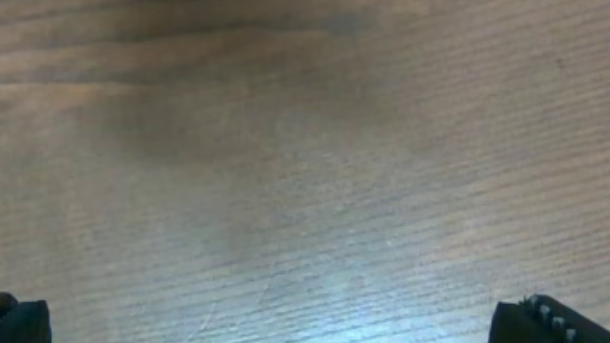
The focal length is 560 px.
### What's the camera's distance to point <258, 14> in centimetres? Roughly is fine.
Approximately 24 cm.

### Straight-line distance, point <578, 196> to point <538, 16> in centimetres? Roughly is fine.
Approximately 8 cm.

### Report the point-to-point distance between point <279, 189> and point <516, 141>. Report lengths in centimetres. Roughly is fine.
Approximately 11 cm.

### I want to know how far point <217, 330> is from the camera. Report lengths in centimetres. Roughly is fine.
Approximately 24 cm.

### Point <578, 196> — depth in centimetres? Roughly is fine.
Approximately 25 cm.

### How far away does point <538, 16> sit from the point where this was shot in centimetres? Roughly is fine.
Approximately 25 cm.

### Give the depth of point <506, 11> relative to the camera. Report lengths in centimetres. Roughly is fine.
Approximately 25 cm.

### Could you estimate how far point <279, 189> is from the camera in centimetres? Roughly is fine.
Approximately 24 cm.

